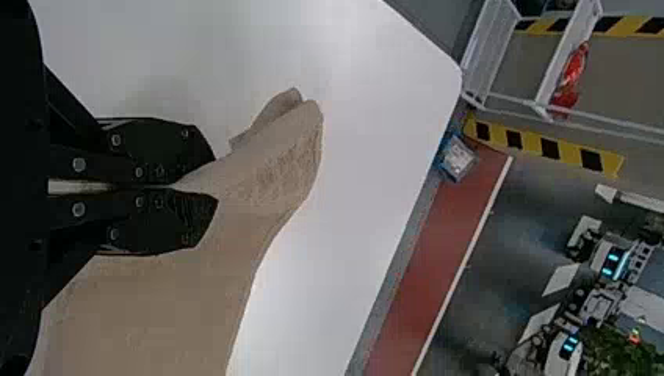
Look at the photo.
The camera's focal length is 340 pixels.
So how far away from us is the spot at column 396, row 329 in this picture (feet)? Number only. 9.1
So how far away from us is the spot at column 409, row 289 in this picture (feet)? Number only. 8.8
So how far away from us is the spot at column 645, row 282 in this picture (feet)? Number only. 33.8
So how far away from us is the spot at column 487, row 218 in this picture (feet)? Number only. 9.6
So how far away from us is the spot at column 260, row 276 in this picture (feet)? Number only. 1.2
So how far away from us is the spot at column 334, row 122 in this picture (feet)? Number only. 1.2
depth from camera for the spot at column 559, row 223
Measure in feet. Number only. 15.1
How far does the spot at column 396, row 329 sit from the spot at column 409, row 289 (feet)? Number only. 1.3
